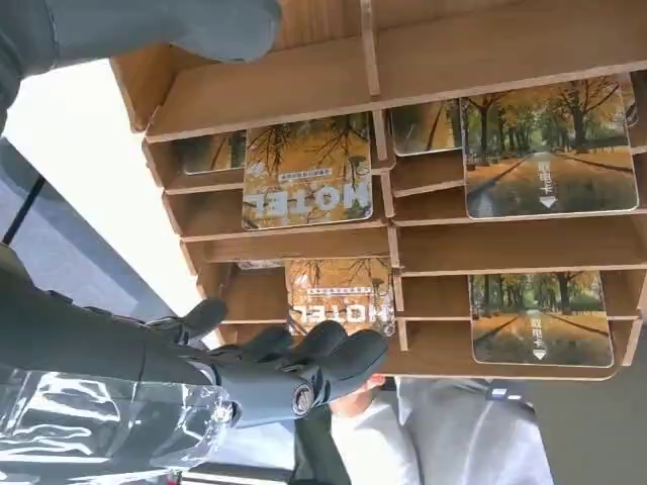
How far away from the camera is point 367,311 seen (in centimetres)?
21.4

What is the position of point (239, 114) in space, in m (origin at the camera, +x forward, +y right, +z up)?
(0.177, -0.035, 0.052)

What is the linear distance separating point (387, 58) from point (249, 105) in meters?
0.059

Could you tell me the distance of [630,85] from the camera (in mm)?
167

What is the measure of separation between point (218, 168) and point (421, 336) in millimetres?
133

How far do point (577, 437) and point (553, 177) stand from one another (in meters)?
0.305

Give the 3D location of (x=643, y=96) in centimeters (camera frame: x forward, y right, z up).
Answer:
(17.3, 11.8, 5.4)

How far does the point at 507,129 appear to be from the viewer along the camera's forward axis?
172 mm

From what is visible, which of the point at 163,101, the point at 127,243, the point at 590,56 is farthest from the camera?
the point at 127,243

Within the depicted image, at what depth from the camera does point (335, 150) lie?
18.1 centimetres

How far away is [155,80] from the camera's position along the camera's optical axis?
0.192 metres

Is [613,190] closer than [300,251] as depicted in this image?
Yes

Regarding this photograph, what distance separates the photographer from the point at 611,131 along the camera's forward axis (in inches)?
6.42

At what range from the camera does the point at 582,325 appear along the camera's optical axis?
0.196m

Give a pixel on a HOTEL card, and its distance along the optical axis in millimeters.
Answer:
[342,295], 217 millimeters

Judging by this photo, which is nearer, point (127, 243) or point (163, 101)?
point (163, 101)

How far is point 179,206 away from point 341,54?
101 mm

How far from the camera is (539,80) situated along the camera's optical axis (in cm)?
15.3
